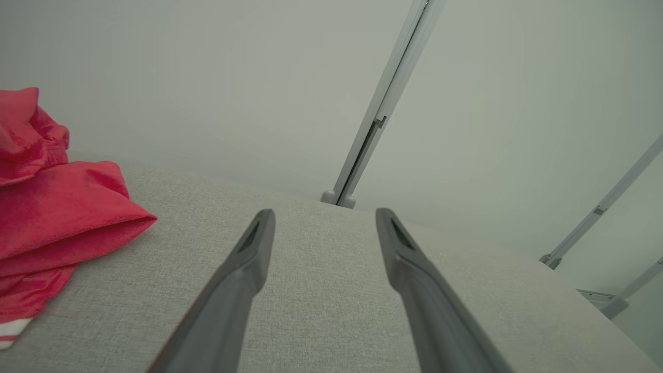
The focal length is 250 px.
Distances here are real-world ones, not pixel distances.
Any idea how far the spot at (123, 325) is from the spot at (179, 91)?
58.4 cm
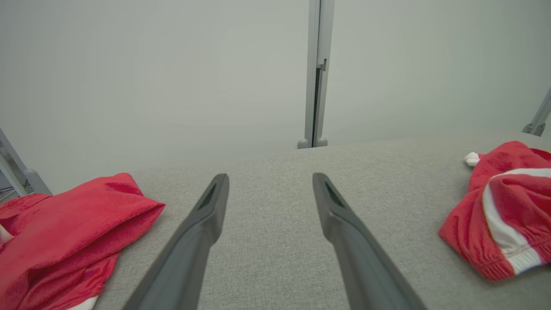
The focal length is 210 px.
Any idea how far the spot at (42, 189) is from the spot at (143, 225)?
80.7 cm
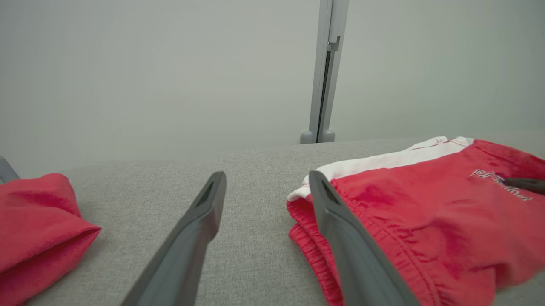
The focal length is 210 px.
Any idea how far the spot at (247, 271) is from the spot at (278, 171)?
13.7 cm
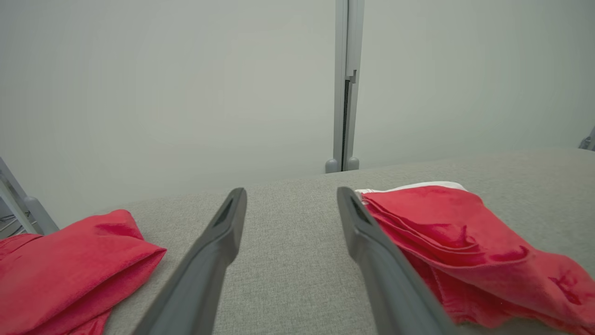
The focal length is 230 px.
Any idea how far the spot at (216, 174) is from the spot at (264, 237)?
49.7 cm
